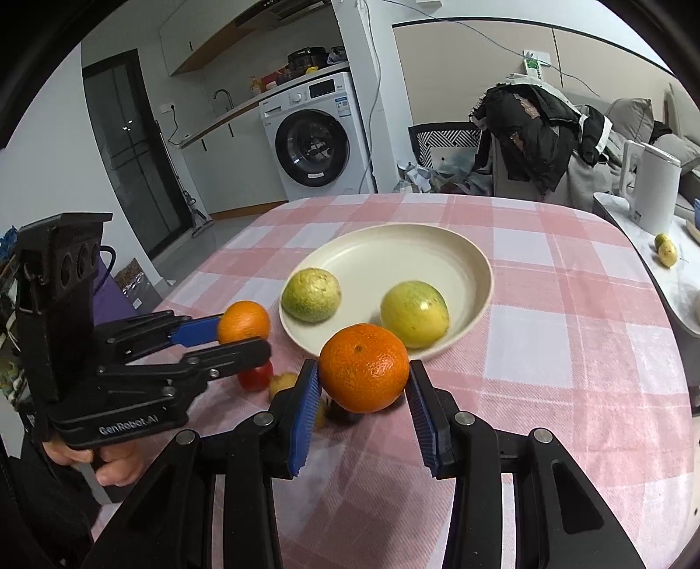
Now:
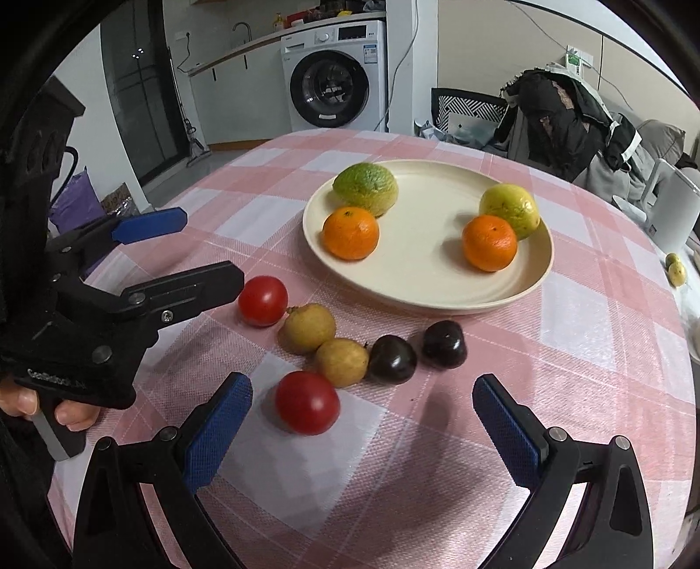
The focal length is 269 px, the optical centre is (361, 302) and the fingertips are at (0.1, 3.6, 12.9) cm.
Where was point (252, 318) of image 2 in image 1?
[249, 386]
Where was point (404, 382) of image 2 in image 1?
[357, 424]
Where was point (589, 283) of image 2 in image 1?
[544, 306]
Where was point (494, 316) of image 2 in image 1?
[439, 360]
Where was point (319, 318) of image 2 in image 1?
[289, 383]
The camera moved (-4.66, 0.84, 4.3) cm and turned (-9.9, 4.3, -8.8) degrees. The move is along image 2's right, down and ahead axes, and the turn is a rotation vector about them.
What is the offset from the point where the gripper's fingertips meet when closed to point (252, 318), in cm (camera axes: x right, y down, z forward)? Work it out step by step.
Match in image 1: (249, 386)
Lens distortion: too large to triangulate
Estimated depth ≈ 14.7 cm
Right of the camera ≈ -6.4 cm
Down from the camera ≈ 0.9 cm
Offset = (right, down, depth) - fingertips = (-6.4, 0.9, 14.7) - (0.1, 3.6, 12.9) = (-6.5, -2.7, 1.8) cm
Between the fingers? no
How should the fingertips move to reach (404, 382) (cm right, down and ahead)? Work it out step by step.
Match in image 1: (357, 424)
Lens distortion: small
With the camera's turn undone = (357, 424) rotated by (9.9, -4.3, 8.8) degrees = (323, 369)
Parallax in x = 323 - 404 = -81 px
Pixels from centre = 323 - 361 = -38 px
Depth = (focal length · move right - pixels from centre · move ahead) / parallax = (269 · (-4.66) - (-38) · 4.3) / (-81) = (-1253.54 - (-163.4)) / (-81) = -1090.14 / (-81) = 13.5 cm
Right of the camera ≈ 2.2 cm
Down from the camera ≈ 4.2 cm
Offset = (right, down, depth) - fingertips = (2.2, 4.2, 13.5) - (0.1, 3.6, 12.9) = (2.1, 0.6, 0.6) cm
Between the fingers? maybe
